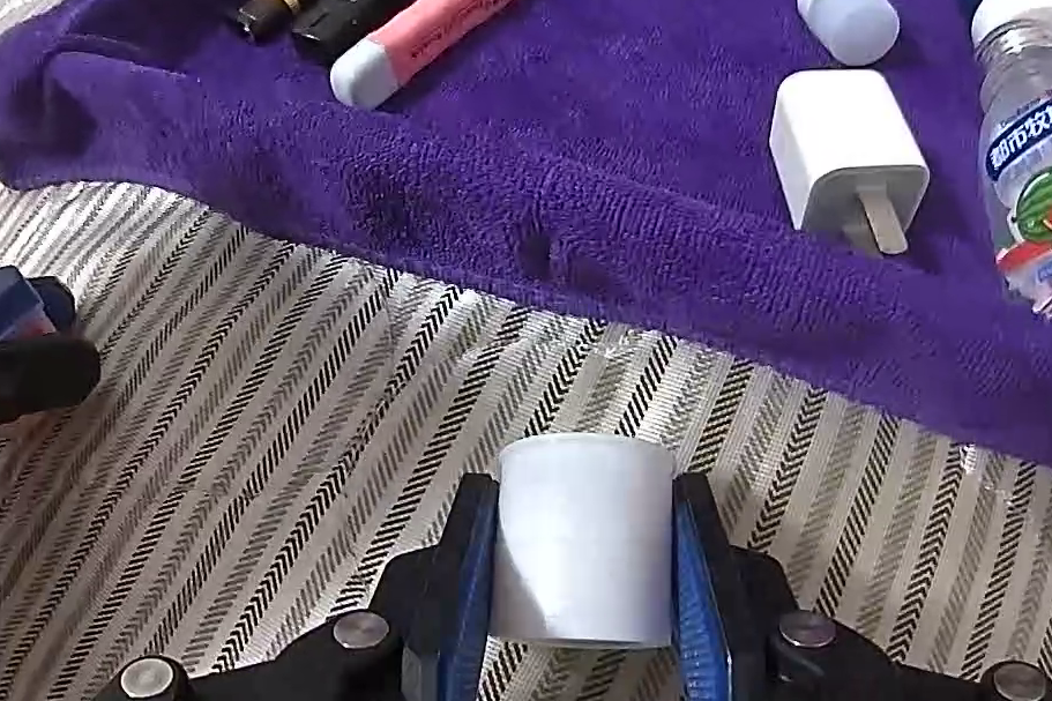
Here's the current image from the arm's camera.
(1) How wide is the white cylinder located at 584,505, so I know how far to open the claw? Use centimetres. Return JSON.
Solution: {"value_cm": 2.6}
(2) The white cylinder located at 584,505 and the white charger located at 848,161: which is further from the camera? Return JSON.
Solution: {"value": "white charger"}
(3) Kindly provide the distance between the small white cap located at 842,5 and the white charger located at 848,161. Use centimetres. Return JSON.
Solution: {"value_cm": 6.7}
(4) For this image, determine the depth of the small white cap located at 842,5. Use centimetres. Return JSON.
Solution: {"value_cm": 16.5}
